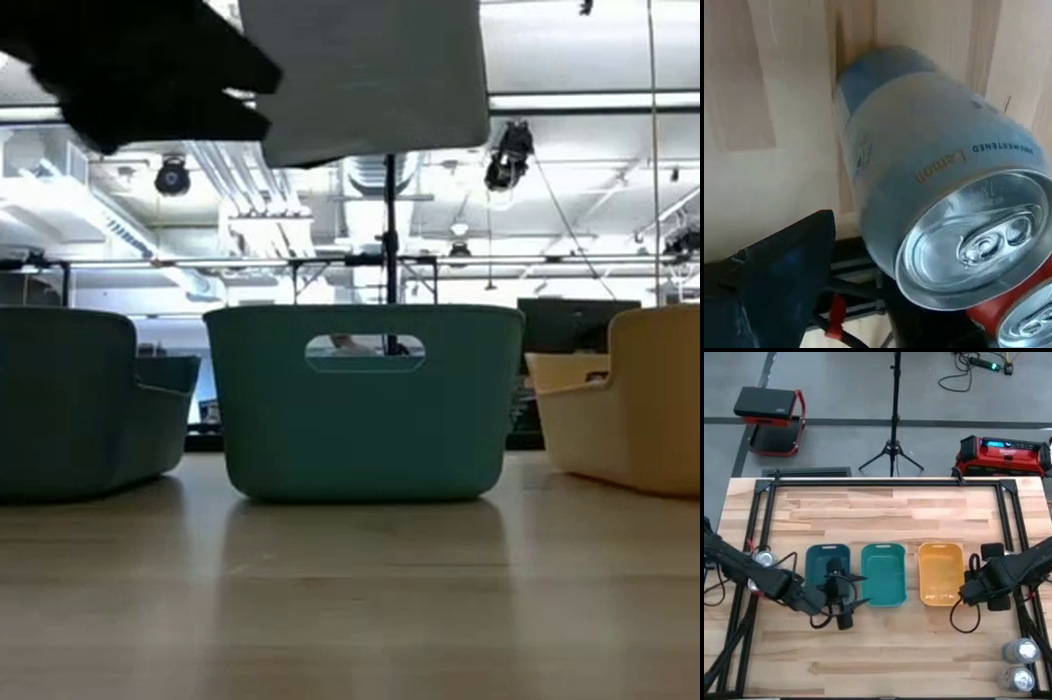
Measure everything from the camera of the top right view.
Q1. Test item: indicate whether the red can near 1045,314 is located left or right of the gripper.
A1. right

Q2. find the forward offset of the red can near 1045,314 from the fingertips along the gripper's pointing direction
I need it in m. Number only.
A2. 0.018

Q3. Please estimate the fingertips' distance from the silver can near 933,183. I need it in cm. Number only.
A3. 4.0

